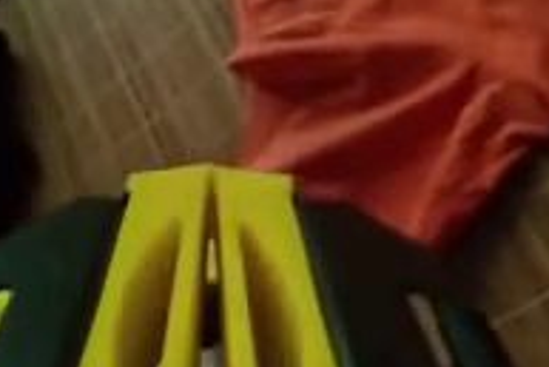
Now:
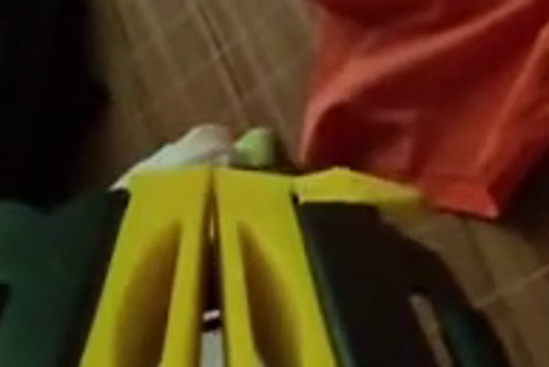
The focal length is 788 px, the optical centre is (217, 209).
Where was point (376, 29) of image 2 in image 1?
[303, 106]
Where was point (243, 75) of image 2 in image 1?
[172, 146]
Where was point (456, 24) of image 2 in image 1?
[381, 101]
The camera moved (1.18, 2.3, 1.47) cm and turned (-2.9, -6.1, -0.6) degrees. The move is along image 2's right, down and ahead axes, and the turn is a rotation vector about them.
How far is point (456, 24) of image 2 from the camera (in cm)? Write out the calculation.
Same point in image 1: (381, 101)
Lens distortion: too large to triangulate
Depth ~ 49.4 cm
